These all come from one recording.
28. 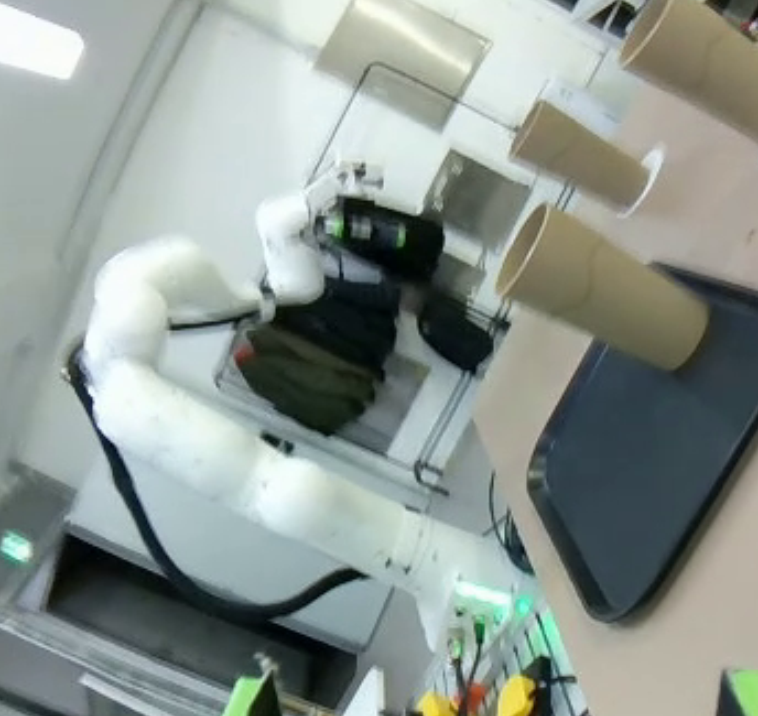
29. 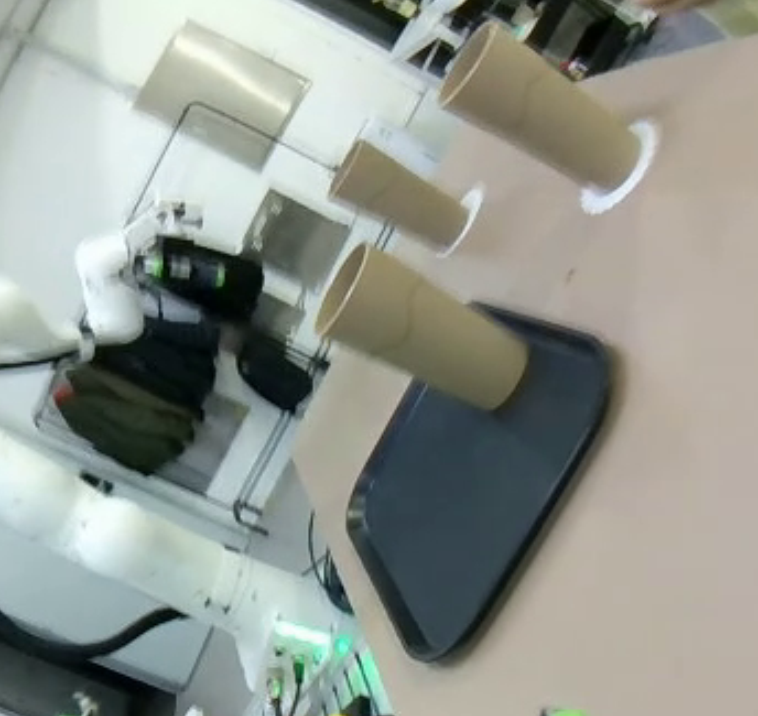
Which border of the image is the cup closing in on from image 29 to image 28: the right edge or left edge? Right edge.
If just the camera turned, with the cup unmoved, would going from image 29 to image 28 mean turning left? Yes.
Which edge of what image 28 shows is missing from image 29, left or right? Left.
